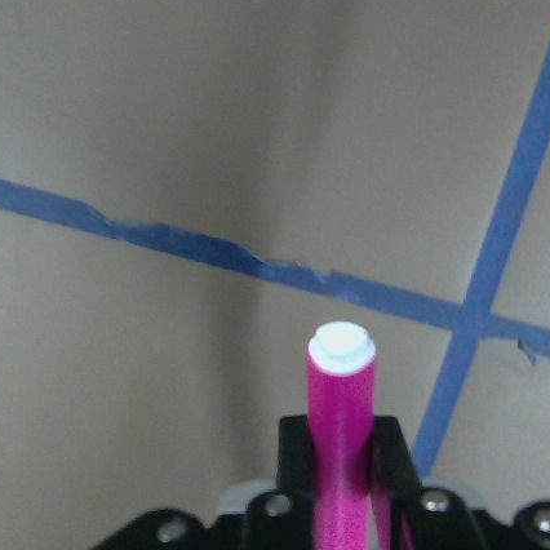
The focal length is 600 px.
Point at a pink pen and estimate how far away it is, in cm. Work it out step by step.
Location: (341, 434)
Opposite edges: (310, 435), (371, 435)
Apparent size = 371 − 310 = 61 px
Actual size ≈ 1.5 cm
Distance = focal length × actual size / apparent size = 600 × 1.5 / 61 = 14.8 cm
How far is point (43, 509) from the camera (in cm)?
23.5
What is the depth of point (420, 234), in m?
0.202
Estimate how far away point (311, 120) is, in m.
0.193
